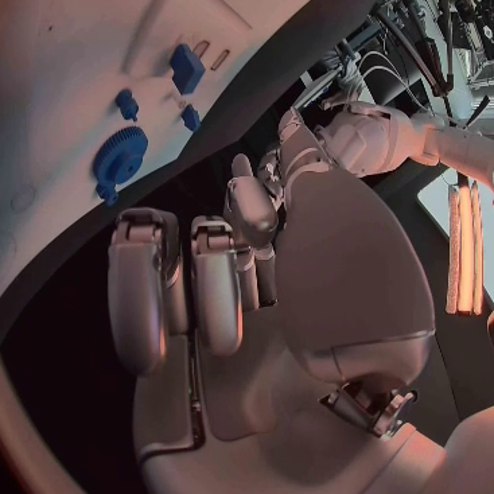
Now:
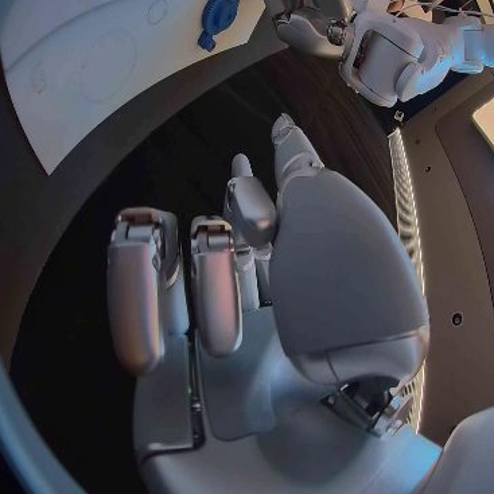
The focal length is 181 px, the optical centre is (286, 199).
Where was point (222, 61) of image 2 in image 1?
[147, 178]
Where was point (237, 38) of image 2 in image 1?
[161, 160]
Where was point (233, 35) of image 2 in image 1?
[154, 161]
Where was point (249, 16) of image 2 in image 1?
[174, 139]
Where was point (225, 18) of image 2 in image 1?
[124, 172]
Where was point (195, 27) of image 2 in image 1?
[89, 180]
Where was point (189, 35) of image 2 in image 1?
[81, 191]
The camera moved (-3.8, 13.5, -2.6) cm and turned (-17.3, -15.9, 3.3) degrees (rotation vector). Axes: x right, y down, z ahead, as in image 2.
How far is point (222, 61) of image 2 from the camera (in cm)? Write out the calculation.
Same point in image 1: (147, 178)
Lens distortion: too large to triangulate
Depth ≈ 34.1 cm
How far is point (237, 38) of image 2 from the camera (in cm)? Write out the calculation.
Same point in image 1: (161, 160)
Lens distortion: too large to triangulate
Depth ≈ 29.7 cm
